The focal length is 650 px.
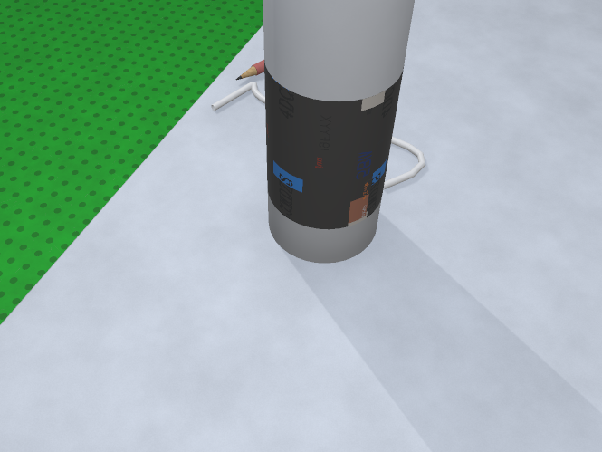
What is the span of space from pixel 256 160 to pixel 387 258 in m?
0.151

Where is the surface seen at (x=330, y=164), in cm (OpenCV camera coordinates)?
(1.9, -4.0, 42.3)

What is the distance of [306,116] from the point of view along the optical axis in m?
0.397

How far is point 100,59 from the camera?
1.782m

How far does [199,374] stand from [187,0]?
1.759 meters

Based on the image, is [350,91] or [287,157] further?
[287,157]

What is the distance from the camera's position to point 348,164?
42.5 cm

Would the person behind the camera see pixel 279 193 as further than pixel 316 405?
Yes

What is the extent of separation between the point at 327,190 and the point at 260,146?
163 millimetres

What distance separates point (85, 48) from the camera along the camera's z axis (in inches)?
71.43

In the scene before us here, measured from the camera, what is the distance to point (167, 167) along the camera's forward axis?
567 mm

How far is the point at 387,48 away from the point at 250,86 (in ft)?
0.940

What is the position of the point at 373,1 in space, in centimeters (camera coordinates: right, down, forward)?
(3.7, -11.6, 33.9)

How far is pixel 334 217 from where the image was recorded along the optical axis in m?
0.462

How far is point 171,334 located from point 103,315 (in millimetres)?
53

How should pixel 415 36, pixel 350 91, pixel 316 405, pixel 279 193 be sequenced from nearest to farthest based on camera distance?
pixel 350 91 < pixel 316 405 < pixel 279 193 < pixel 415 36

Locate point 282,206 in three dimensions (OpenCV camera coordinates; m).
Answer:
(-0.013, -0.014, 0.473)

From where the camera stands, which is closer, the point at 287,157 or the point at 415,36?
the point at 287,157

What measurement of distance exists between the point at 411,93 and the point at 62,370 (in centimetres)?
40.6

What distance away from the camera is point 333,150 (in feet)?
1.358

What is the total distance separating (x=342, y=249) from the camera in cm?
49.2

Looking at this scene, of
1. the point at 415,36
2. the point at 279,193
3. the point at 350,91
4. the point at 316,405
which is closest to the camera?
the point at 350,91

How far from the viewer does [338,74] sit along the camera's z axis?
0.370 metres
